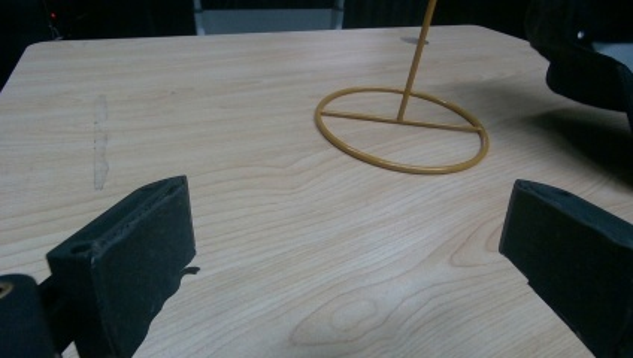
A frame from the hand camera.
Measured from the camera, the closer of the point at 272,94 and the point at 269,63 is the point at 272,94.
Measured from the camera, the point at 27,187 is 20.4 centimeters away.
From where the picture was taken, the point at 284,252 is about 17.8 centimeters away.
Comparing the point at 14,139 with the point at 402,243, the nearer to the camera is the point at 402,243.
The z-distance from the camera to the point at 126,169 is 22.4 centimeters.
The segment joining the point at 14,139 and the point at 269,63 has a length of 26.9 centimeters.
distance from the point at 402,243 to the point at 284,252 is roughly 6.9 centimeters
